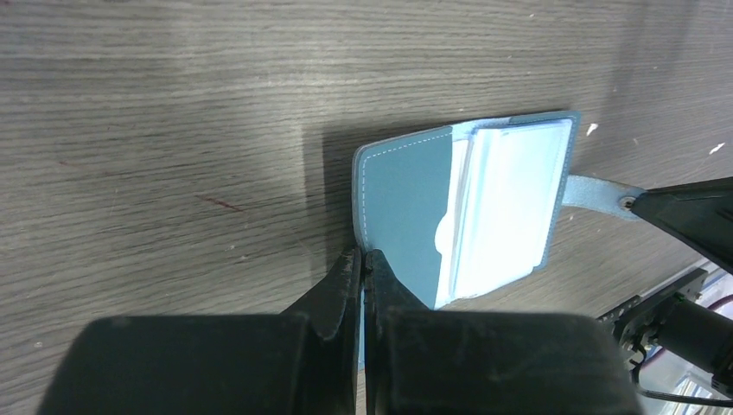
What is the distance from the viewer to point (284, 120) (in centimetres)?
13.1

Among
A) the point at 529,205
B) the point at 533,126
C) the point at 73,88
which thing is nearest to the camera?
the point at 73,88

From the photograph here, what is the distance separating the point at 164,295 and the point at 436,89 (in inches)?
5.27

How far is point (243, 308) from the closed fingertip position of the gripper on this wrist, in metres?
0.05

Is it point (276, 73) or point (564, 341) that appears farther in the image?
point (276, 73)

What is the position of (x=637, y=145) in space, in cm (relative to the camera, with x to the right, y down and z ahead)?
(20.1, -4.8, 27.3)

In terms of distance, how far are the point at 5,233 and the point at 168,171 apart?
0.145 ft

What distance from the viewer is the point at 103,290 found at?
12.0 centimetres

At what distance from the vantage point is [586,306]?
1.102 feet

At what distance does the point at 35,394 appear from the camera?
0.396 feet

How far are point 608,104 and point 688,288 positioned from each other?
0.37 m

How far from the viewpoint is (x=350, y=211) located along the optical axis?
160 mm

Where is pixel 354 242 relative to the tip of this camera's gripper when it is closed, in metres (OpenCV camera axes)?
(-0.003, -0.003, 0.018)

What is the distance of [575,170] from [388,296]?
0.673 feet

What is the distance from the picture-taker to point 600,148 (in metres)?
0.25

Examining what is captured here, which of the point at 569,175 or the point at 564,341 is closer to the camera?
the point at 564,341

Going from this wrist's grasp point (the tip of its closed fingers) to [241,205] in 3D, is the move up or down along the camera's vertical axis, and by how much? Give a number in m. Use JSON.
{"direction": "up", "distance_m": 0.019}

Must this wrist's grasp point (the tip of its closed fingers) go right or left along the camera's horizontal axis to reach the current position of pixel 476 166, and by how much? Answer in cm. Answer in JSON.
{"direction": "right", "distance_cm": 5.6}

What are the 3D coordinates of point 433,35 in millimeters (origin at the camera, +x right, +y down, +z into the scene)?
(27, -71, 150)

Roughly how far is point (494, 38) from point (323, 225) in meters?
0.11

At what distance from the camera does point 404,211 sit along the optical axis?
0.522 feet

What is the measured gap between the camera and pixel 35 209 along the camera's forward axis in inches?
4.07

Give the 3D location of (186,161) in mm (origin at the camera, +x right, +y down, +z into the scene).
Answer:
(-58, -16, 119)

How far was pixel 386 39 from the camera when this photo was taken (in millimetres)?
140

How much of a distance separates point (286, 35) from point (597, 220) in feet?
0.88

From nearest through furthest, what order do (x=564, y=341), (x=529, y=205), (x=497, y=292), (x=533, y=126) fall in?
(x=564, y=341)
(x=533, y=126)
(x=529, y=205)
(x=497, y=292)

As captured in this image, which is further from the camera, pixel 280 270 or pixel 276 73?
pixel 280 270
